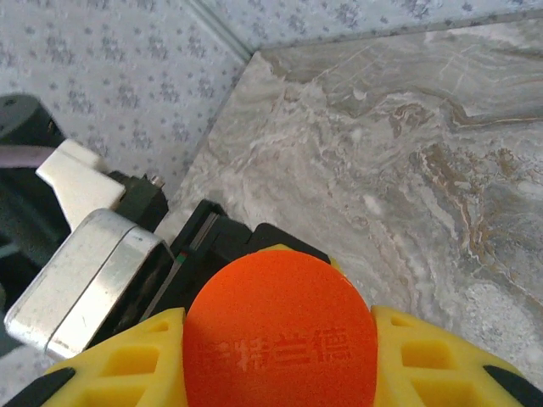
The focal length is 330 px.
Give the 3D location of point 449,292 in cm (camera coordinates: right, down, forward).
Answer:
(16.3, 8.2, 30.4)

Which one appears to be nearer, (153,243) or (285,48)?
(153,243)

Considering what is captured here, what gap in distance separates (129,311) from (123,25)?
26.54 inches

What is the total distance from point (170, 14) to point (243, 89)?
0.205 m

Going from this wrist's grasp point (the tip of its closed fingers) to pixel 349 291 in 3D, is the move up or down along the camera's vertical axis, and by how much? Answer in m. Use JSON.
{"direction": "up", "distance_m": 0.016}

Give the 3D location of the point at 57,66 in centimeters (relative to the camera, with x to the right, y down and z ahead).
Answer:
(-37.6, -24.0, 57.2)

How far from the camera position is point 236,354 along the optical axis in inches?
2.76

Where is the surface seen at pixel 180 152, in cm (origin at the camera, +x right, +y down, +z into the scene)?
(-21.1, -11.8, 75.5)

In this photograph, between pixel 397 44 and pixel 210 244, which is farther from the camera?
pixel 397 44

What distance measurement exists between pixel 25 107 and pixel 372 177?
34.8cm

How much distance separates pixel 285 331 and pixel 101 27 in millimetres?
706

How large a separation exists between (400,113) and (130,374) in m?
0.430

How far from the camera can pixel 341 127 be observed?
1.557ft

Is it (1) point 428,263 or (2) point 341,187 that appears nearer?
(1) point 428,263

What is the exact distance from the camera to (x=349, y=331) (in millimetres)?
70

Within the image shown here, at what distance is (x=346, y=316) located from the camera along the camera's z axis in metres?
0.070

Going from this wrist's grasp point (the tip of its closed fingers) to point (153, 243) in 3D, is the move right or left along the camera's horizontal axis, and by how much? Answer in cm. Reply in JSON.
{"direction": "left", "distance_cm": 3.7}

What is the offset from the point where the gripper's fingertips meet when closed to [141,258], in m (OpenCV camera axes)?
(-0.039, -0.020, 0.002)

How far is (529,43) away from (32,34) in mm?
704

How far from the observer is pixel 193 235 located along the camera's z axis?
168mm

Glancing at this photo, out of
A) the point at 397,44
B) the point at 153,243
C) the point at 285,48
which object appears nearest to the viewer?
the point at 153,243

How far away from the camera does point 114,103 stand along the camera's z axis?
645 millimetres

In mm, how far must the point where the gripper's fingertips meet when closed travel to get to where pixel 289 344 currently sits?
26

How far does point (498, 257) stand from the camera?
291mm

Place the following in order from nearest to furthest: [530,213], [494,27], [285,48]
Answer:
[530,213] < [494,27] < [285,48]

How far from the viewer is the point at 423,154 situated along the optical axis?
377 mm

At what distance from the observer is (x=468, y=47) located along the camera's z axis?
395mm
